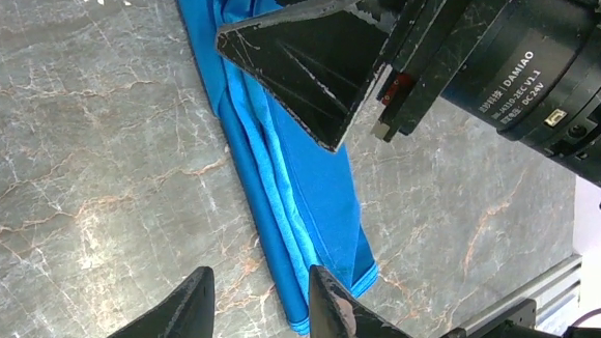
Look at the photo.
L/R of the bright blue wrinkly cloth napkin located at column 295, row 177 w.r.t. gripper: Right.
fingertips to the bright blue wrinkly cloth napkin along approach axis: 125 millimeters.
